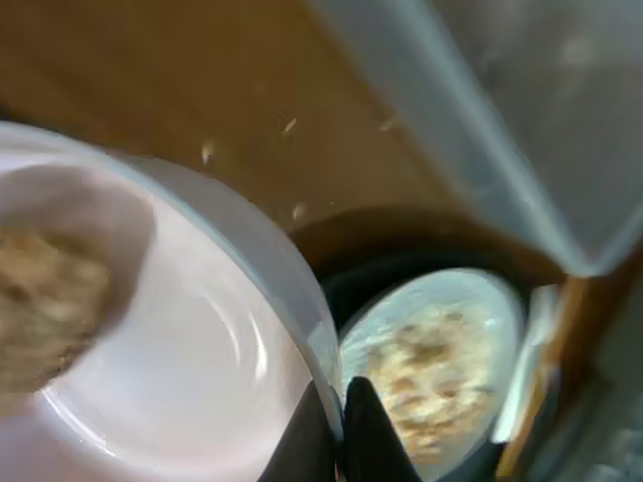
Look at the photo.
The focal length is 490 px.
**Question:** How far does the point at (85, 158) lie from the point of view of this shot?
a. 21.1 centimetres
b. 41.1 centimetres
c. 80.2 centimetres
d. 10.8 centimetres
**Answer:** d

**Question:** Depth-wise, how much farther is the point at (258, 155) than the point at (18, 391)?
a. 5.0 centimetres
b. 8.3 centimetres
c. 13.7 centimetres
**Answer:** c

**Question:** Say which is nearer to the lens: the point at (30, 386) or the point at (82, 127).
a. the point at (82, 127)
b. the point at (30, 386)
**Answer:** b

